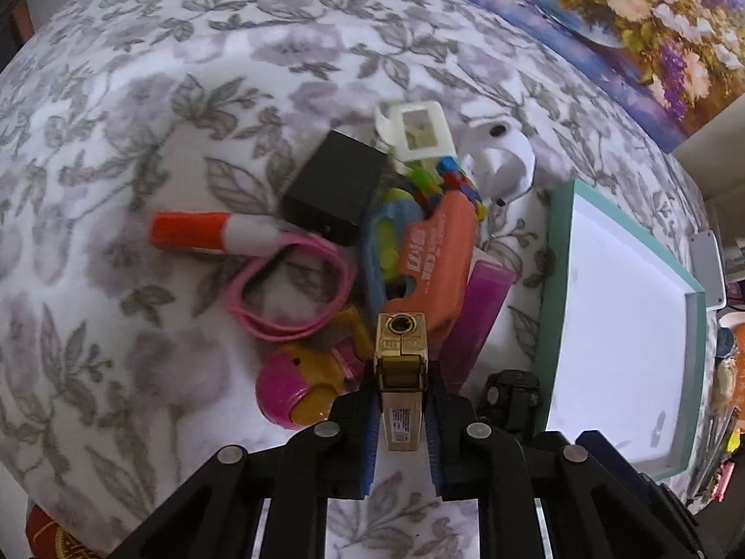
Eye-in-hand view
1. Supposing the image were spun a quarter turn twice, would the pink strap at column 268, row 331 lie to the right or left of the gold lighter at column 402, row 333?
right
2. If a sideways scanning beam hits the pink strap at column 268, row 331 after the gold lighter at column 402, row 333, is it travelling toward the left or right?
left
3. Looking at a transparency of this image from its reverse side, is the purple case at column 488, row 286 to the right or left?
left
